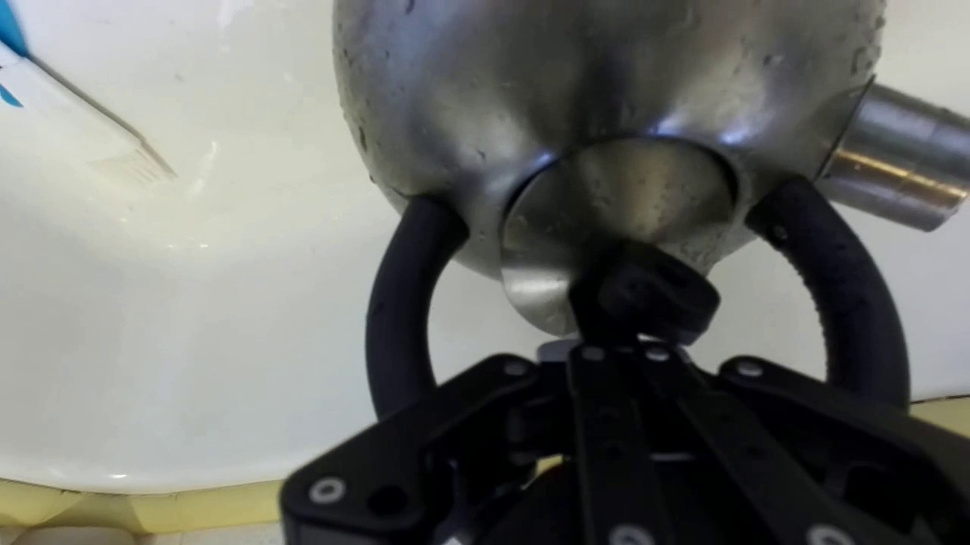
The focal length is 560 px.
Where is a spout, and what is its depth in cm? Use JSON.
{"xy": [902, 158], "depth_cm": 14.1}
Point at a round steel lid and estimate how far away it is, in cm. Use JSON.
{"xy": [629, 189], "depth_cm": 13.2}
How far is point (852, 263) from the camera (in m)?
0.128
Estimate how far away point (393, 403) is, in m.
0.124
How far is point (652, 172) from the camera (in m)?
0.131
